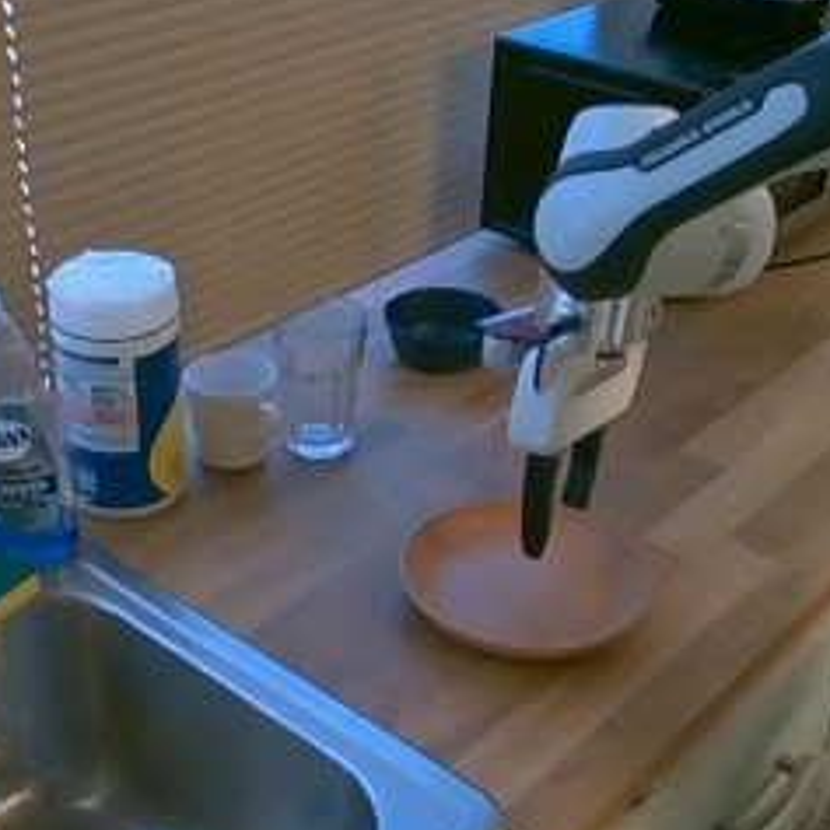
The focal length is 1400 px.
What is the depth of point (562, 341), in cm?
104.3
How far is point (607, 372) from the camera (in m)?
1.12
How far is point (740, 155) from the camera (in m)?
0.83
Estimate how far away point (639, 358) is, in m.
1.16
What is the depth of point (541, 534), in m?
1.10
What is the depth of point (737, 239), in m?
0.95
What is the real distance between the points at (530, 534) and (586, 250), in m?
0.27
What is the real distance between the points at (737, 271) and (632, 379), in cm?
20.9
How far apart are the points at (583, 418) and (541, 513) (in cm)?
8.0
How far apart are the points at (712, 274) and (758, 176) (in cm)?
13.8
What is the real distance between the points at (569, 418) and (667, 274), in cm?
15.3
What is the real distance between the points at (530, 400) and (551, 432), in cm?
2.8
